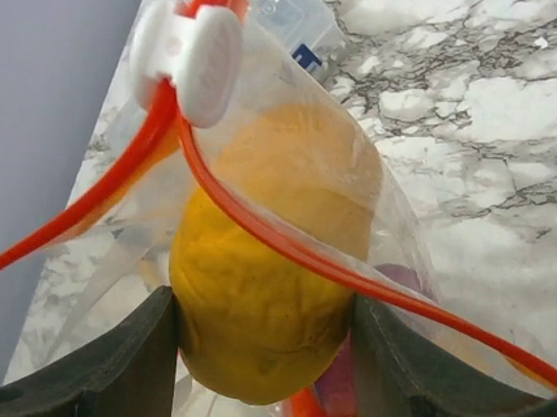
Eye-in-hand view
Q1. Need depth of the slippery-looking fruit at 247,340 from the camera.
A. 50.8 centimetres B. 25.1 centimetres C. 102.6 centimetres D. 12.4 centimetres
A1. D.

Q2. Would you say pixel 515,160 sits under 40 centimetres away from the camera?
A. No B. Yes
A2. B.

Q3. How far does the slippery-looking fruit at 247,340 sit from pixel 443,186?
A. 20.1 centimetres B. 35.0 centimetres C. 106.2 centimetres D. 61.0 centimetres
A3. A.

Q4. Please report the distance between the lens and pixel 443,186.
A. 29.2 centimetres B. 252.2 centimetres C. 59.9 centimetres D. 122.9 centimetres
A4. A.

